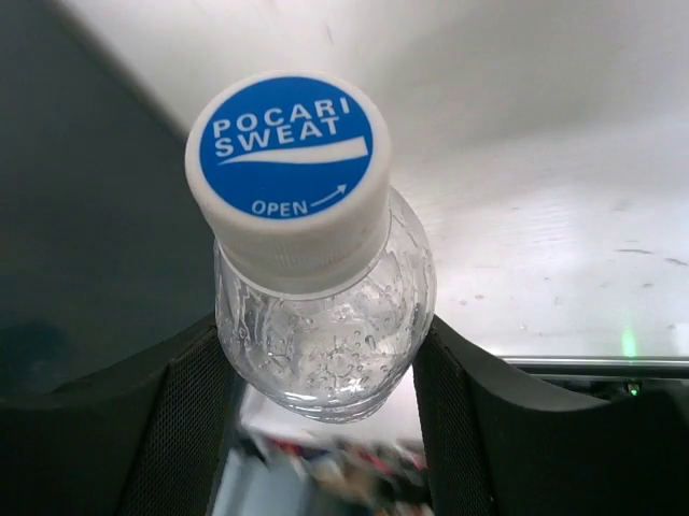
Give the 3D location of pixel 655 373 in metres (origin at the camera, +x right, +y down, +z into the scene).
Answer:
(0.245, 0.086, 0.330)

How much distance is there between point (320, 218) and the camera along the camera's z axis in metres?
0.07

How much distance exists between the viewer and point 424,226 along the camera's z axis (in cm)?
25.0

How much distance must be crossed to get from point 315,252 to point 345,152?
0.02 m

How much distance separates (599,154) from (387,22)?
106 mm

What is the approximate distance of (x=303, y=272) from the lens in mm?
80

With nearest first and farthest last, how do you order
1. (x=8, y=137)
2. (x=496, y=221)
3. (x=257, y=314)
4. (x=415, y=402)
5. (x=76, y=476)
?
1. (x=76, y=476)
2. (x=257, y=314)
3. (x=8, y=137)
4. (x=496, y=221)
5. (x=415, y=402)

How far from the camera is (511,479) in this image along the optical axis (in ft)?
0.20

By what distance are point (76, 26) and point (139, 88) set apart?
0.110 ft

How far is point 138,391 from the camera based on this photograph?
76mm

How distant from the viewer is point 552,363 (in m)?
0.37

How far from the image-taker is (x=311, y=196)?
0.225ft

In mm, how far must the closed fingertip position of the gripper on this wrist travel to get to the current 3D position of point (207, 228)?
113

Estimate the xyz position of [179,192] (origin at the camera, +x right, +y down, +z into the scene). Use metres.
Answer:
(-0.086, -0.037, 0.217)

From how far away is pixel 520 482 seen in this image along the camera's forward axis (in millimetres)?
60

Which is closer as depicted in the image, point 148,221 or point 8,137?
point 8,137

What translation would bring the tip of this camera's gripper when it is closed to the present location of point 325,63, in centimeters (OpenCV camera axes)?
(-0.2, -10.0, 2.6)

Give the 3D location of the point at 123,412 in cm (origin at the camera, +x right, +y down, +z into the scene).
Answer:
(-3.8, 2.5, 7.1)

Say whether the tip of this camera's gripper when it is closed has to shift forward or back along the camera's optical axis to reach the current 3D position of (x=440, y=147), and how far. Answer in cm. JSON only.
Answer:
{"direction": "forward", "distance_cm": 4.8}

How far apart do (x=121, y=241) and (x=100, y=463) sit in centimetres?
14.1

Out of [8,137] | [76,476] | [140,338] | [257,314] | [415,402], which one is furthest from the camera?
[415,402]

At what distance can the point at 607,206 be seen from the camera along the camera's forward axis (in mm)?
203

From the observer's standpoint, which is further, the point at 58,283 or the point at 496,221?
the point at 496,221

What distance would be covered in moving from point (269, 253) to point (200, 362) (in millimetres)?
49

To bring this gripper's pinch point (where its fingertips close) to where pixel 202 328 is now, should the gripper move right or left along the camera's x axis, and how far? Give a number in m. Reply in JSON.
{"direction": "left", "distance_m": 0.033}

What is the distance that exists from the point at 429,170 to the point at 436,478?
0.484 ft

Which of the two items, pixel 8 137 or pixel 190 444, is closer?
pixel 190 444
